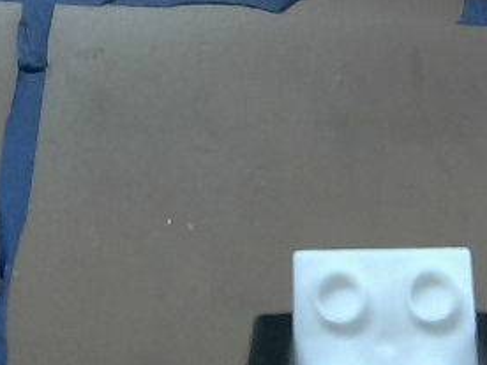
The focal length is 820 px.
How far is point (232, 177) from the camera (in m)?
0.248
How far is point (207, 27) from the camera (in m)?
0.261
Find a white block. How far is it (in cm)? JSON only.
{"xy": [385, 353], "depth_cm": 14.0}
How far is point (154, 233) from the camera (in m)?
0.242
